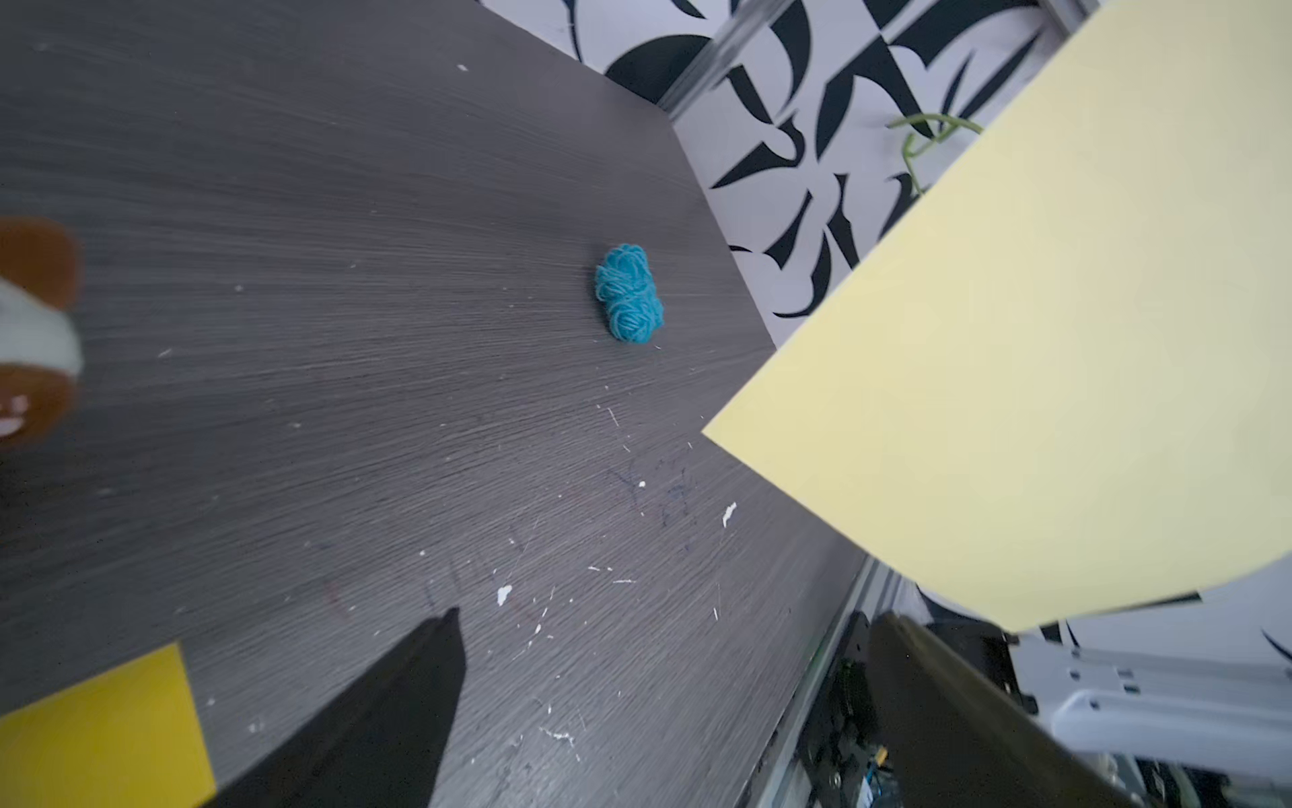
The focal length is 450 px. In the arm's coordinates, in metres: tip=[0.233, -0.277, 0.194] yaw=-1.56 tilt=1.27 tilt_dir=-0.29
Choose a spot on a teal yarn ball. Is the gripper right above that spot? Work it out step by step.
Teal yarn ball: pixel (628, 293)
Spot straight below the gripper: (372, 711)
Error right in the image ≈ 0.093 m
Error up in the image ≈ 0.298 m
Image right, in the arm's axes = (cos(yaw), sin(yaw)) = (cos(-1.56), sin(-1.56)) = (0.011, -1.000)
Image up, in the arm's axes = (-sin(yaw), cos(yaw)) = (1.000, 0.011)
Move = error right × image right + error up × image up = 0.093 × (0.011, -1.000) + 0.298 × (1.000, 0.011) = (0.299, -0.090) m
Goal = tip + move = (0.233, -0.277) + (0.299, -0.090) = (0.532, -0.367) m
Distance to move = √(0.299² + (-0.090)²) = 0.312 m
Lined up (within 0.02 m)? 0.312 ≥ 0.02, so no
